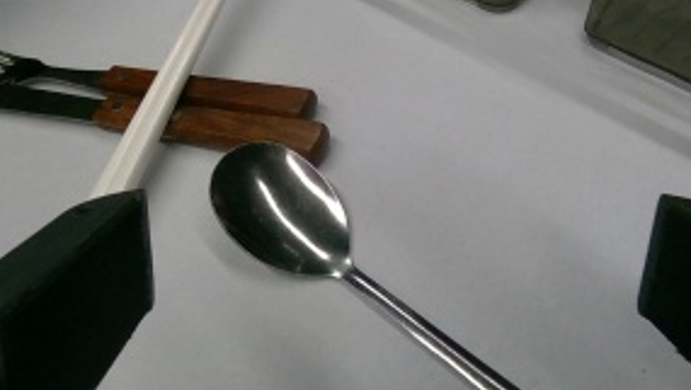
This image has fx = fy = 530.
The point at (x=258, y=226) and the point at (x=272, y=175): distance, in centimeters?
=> approx 1.7 centimeters
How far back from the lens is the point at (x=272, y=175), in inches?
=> It's about 6.5 inches away.
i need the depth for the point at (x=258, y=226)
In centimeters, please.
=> Maybe 15.9 centimeters.
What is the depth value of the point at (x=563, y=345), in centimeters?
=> That's 13.8 centimeters.
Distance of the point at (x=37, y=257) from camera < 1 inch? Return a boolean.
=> false
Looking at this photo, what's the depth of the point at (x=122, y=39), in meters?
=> I'd say 0.256 meters.
